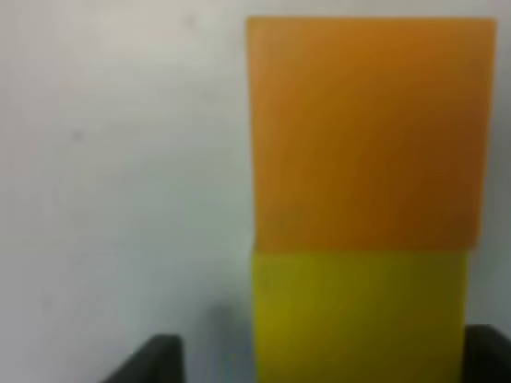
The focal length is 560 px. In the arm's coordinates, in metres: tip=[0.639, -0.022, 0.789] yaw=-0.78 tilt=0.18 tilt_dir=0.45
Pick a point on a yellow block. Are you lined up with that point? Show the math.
Yellow block: pixel (320, 336)
Going straight down, the gripper lands at: (308, 361)
Error right in the image ≈ 0.001 m
Error up in the image ≈ 0.009 m
Image right, in the arm's axes = (cos(yaw), sin(yaw)) = (cos(-0.78), sin(-0.78)) = (0.711, -0.703)
Image up, in the arm's axes = (-sin(yaw), cos(yaw)) = (0.703, 0.711)
Move = error right × image right + error up × image up = 0.001 × (0.711, -0.703) + 0.009 × (0.703, 0.711) = (0.007, 0.006) m
Goal = tip + move = (0.639, -0.022) + (0.007, 0.006) = (0.646, -0.016) m
Length of the move = √(0.007² + 0.006²) = 0.009 m
Lined up (within 0.02 m)? 0.009 < 0.02, so yes
